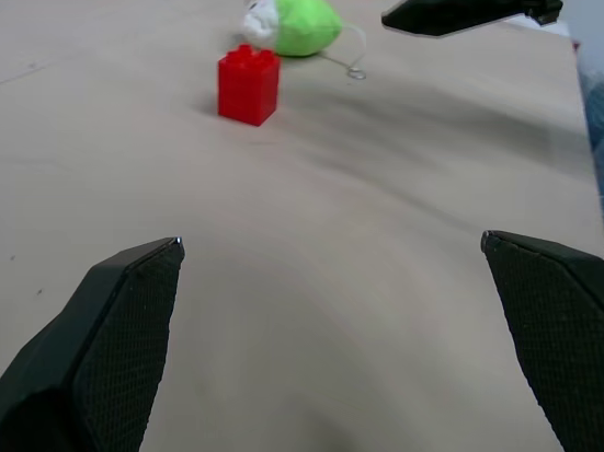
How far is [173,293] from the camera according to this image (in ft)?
0.306

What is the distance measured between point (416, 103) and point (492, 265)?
0.874 feet

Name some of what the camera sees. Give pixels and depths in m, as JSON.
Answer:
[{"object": "red cube", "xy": [249, 85], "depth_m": 0.266}]

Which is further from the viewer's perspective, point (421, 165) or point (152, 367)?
point (421, 165)

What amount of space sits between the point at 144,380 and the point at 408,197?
195mm

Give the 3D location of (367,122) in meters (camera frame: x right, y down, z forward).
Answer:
(0.046, -0.074, 0.306)

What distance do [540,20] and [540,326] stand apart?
8.43 inches

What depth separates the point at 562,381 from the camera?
7.3 centimetres

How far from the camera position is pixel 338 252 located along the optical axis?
0.672 feet

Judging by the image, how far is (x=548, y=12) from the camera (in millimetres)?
224

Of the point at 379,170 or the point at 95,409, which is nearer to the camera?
the point at 95,409

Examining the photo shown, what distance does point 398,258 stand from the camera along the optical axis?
207mm

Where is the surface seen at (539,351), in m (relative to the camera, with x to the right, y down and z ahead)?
(0.044, 0.023, 0.079)

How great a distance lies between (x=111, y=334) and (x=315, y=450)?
91 mm

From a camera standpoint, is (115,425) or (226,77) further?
(226,77)

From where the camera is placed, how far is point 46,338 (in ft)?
0.203

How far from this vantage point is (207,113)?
0.945 ft

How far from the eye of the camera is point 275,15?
1.136 feet
